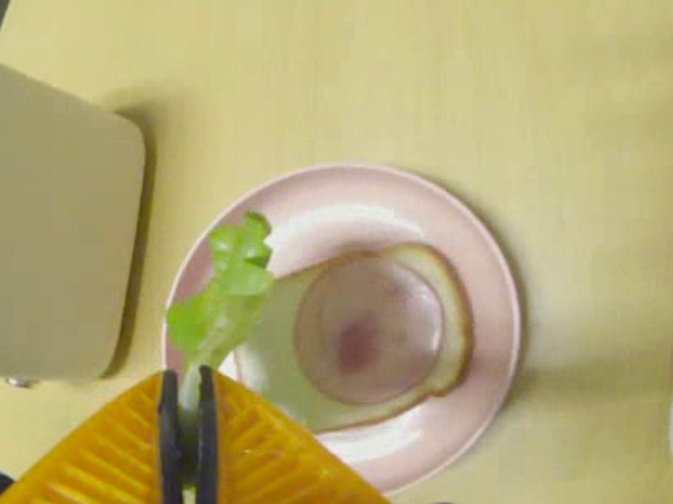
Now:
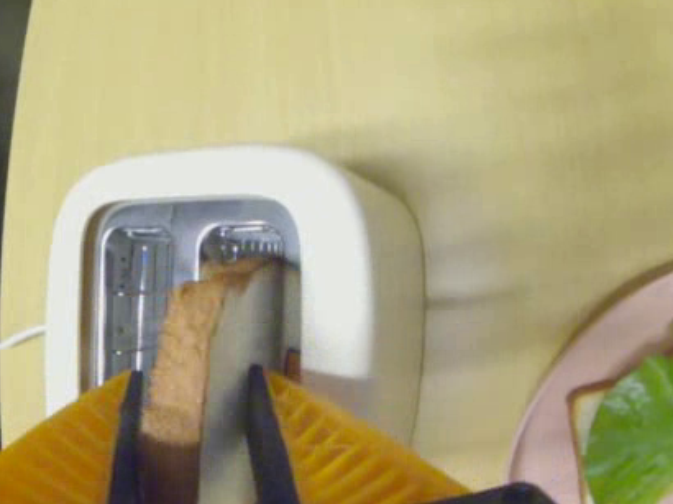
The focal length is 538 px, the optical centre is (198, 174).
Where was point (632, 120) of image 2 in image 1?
[317, 60]
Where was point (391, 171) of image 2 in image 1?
[147, 113]
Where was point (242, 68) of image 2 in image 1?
[90, 54]
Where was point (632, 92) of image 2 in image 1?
[322, 39]
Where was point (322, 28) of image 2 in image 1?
[136, 23]
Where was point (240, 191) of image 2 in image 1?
out of view
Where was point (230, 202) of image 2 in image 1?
out of view
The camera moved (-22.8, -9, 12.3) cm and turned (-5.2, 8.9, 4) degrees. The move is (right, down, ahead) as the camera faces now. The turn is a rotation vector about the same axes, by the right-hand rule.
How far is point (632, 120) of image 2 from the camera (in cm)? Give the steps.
Match in image 1: (317, 60)
Lens distortion: too large to triangulate
Estimated depth ~ 23.1 cm
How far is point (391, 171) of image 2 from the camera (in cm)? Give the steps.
Match in image 1: (147, 113)
Lens distortion: too large to triangulate
Estimated depth ~ 30.1 cm
